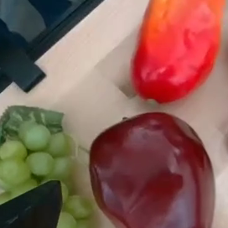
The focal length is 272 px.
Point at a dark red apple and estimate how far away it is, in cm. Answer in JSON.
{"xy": [152, 184], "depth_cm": 15.2}
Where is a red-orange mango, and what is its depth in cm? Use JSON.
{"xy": [177, 38], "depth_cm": 18.3}
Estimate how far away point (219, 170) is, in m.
0.21
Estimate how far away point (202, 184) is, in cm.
15.8
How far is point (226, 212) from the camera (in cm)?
20.5
